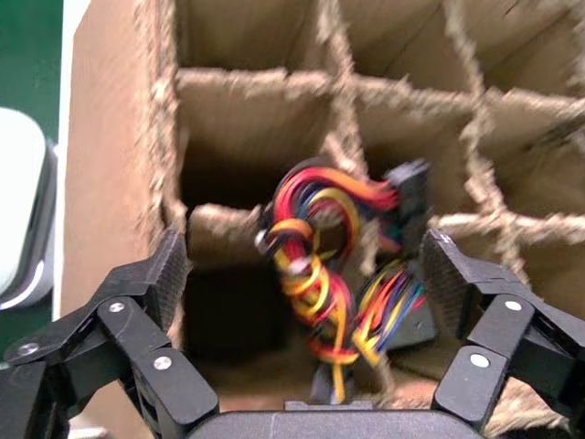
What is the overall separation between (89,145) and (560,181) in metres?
0.320

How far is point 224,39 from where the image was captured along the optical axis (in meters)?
0.283

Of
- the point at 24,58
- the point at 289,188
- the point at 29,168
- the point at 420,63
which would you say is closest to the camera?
the point at 289,188

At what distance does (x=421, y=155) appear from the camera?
0.912ft

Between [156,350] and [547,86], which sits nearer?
[156,350]

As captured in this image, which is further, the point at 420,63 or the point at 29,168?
the point at 29,168

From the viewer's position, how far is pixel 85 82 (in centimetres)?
25.8

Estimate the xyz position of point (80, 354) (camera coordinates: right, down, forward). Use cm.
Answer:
(-4.9, 3.2, 9.0)

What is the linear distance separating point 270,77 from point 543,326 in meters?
0.165

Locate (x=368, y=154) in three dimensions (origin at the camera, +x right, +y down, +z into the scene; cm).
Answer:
(5.3, -4.6, 28.1)

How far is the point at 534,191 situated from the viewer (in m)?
0.307

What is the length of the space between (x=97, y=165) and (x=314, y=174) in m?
0.130

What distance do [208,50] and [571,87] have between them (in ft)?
0.837

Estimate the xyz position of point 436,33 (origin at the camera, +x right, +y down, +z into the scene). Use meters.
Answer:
(0.095, -0.123, 0.268)

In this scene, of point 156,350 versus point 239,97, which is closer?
point 156,350

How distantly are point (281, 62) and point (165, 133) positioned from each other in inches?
6.13

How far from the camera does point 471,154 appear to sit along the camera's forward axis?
0.794 feet

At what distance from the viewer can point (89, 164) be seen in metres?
0.241

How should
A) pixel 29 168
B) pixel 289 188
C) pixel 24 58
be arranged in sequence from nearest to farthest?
pixel 289 188 < pixel 29 168 < pixel 24 58

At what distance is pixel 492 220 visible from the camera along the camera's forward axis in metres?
0.223

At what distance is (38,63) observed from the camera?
1.368m

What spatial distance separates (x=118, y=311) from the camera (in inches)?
3.86

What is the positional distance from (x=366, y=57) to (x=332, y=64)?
0.315ft
